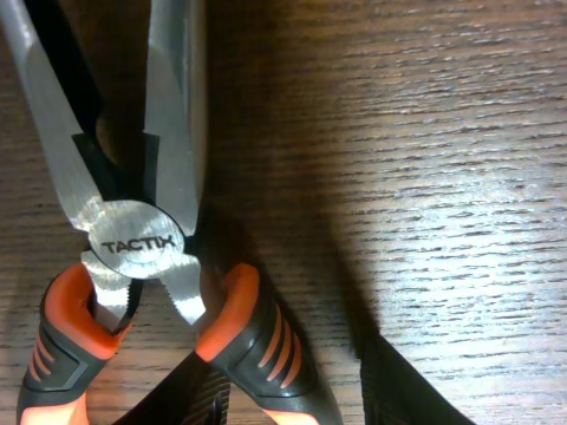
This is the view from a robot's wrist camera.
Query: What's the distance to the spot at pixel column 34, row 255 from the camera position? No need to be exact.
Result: About 8 centimetres.
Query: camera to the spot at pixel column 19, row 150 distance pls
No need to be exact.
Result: The camera is 7 centimetres from the spot at pixel column 19, row 150.
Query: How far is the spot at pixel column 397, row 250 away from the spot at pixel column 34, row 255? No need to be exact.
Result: I get 8 centimetres.
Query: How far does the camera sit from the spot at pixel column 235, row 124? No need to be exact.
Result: The depth is 7 centimetres.
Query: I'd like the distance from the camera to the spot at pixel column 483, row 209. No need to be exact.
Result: I'd say 7 centimetres.
